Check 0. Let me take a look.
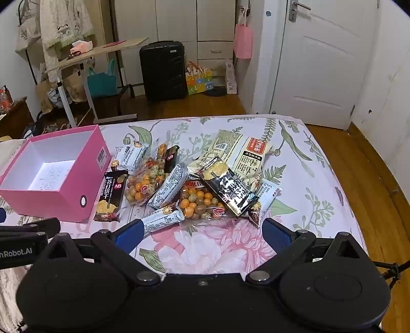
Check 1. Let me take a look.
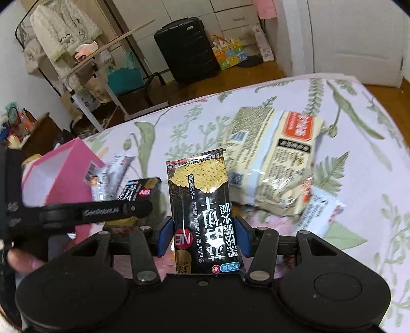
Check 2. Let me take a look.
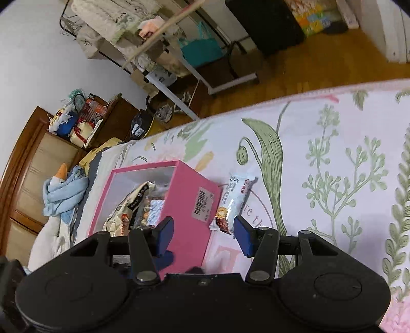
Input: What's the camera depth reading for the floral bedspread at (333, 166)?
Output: ~0.214 meters
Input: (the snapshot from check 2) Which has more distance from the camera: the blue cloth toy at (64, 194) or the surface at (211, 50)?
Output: The surface at (211, 50)
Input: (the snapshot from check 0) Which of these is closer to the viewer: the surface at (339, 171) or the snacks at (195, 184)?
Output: The snacks at (195, 184)
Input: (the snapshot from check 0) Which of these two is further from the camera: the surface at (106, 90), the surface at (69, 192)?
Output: The surface at (106, 90)
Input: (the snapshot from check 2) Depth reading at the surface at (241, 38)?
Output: ~1.195 meters
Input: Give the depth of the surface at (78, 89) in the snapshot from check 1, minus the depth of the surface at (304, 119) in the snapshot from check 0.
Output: -0.213 meters
